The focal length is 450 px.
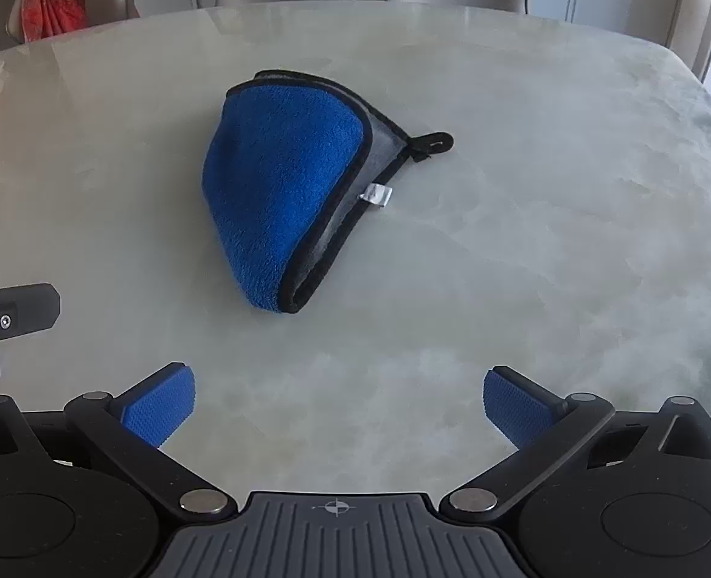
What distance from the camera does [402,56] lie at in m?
0.47

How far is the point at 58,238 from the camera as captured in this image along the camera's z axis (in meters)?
0.31

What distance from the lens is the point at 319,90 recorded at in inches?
13.10

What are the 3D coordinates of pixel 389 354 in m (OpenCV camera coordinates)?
(0.018, 0.035, 0.247)

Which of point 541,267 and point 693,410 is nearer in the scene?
point 693,410

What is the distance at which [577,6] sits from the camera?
3.664ft

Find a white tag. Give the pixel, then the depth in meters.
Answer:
[378,195], 0.317 meters

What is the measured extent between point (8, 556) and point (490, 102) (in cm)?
46.2

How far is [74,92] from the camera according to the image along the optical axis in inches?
18.88

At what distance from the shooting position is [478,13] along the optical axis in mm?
580

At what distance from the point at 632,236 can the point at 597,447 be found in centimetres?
28.2

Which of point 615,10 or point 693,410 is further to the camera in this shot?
point 615,10

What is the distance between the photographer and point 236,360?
0.24 meters

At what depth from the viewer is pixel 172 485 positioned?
61 mm

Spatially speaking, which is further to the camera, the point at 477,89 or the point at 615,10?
the point at 615,10

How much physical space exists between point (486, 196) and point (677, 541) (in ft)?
0.99

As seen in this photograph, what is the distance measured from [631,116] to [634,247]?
0.695 ft

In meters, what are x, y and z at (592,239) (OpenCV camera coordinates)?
(0.168, -0.033, 0.294)
